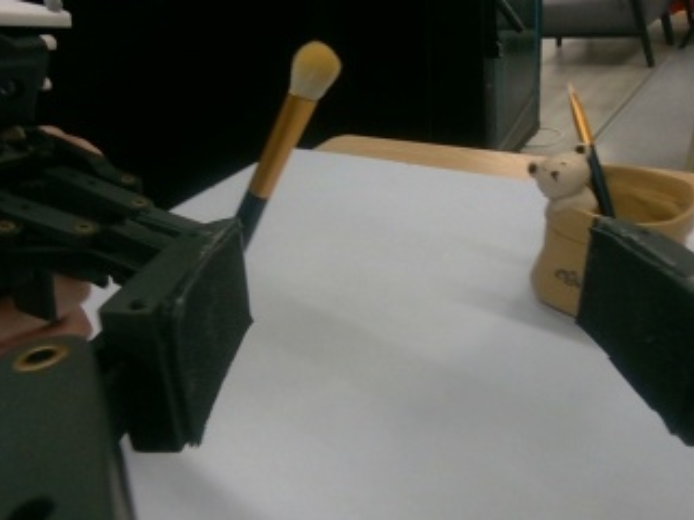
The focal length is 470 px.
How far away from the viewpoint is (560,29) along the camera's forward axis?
297.9 centimetres

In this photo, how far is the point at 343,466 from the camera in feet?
0.79

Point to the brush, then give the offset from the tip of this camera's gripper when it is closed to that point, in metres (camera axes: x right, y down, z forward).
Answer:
(283, 120), offset (-0.035, -0.046, 0.025)

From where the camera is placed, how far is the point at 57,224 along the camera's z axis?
0.17 m

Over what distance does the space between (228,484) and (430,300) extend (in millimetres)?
171

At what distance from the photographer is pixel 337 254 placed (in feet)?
1.32

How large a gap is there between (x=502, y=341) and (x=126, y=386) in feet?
0.82

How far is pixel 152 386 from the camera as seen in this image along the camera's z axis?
7.2cm

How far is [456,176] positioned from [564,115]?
224.5cm

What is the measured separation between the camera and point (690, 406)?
72mm

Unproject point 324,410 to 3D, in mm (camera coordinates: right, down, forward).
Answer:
(-13, 86, 271)

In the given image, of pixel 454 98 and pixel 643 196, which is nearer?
pixel 643 196

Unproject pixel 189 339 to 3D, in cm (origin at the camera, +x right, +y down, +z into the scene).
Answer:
(-2.4, 1.2, 7.5)

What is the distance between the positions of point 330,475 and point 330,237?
0.23 meters

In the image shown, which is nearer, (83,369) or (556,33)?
(83,369)

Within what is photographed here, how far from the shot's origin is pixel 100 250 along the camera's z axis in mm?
169

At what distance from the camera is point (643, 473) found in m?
0.20

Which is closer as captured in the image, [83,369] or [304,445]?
[83,369]
